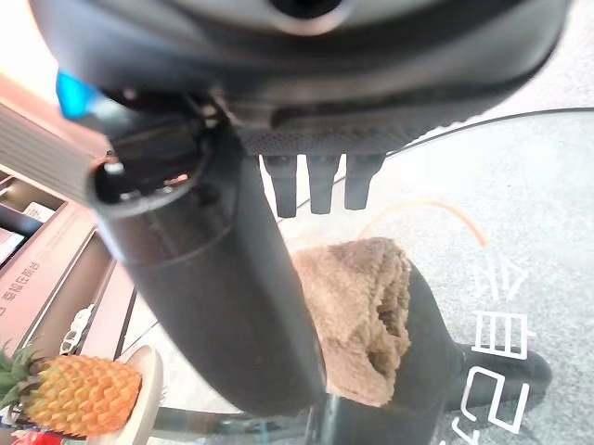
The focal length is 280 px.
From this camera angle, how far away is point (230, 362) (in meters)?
0.078

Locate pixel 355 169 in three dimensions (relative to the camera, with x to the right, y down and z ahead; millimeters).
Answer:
(23, -24, 110)

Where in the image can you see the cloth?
(356, 306)

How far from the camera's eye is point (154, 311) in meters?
0.066

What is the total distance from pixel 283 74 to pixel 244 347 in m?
0.066

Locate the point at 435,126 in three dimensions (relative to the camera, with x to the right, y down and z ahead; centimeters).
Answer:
(2.9, -2.1, 5.8)

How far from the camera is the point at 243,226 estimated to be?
63 millimetres

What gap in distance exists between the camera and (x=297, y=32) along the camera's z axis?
43 millimetres

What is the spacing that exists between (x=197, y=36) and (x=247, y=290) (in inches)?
2.00

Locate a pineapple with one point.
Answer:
(80, 393)

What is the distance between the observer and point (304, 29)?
42 millimetres

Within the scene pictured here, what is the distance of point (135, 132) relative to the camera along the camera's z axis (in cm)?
5.1

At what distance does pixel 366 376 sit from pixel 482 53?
0.148m

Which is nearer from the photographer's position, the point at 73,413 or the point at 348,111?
the point at 348,111

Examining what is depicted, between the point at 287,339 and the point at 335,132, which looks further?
the point at 287,339

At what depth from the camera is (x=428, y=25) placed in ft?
0.133

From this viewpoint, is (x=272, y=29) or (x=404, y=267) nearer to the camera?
(x=272, y=29)

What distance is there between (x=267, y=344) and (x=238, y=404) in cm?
3.0

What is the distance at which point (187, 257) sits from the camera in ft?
0.190
